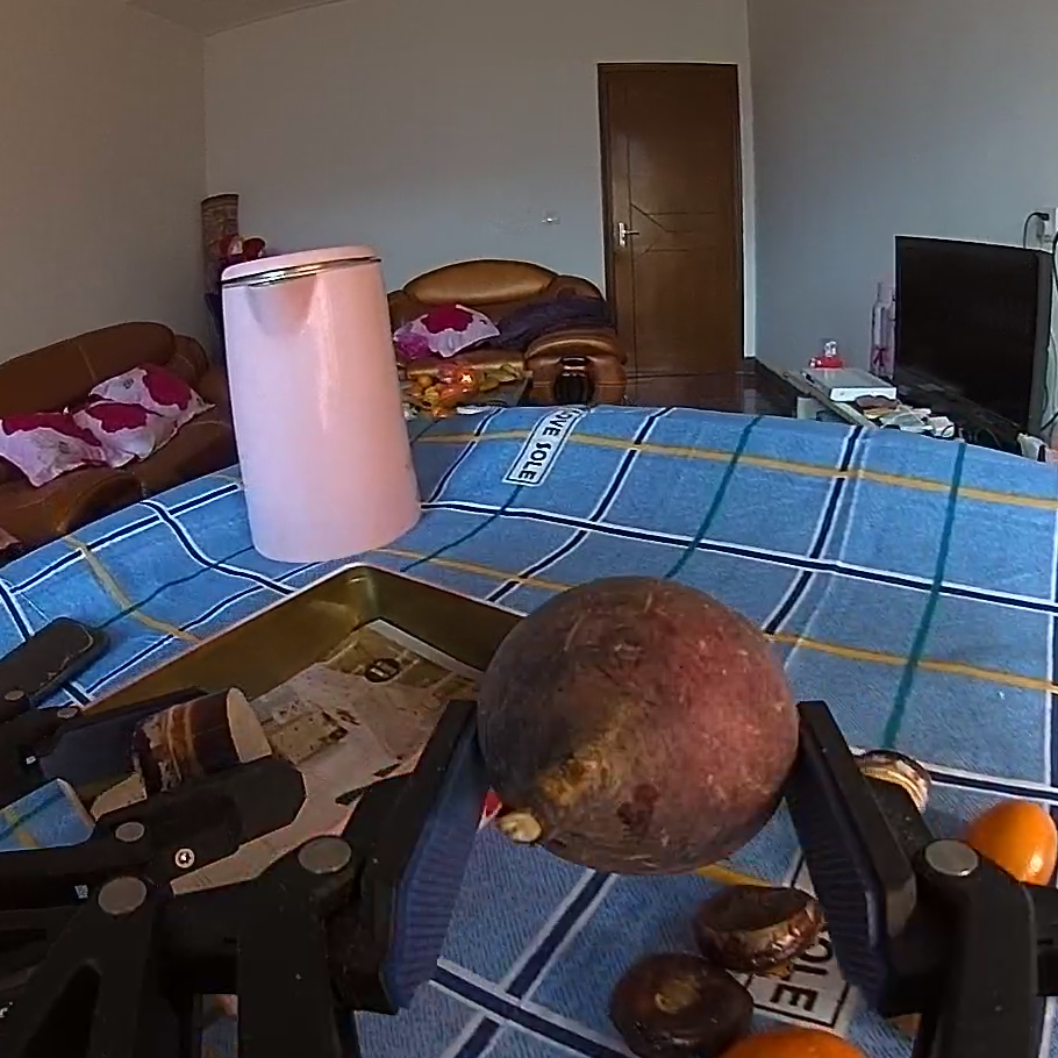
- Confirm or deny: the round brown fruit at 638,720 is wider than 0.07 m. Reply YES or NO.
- NO
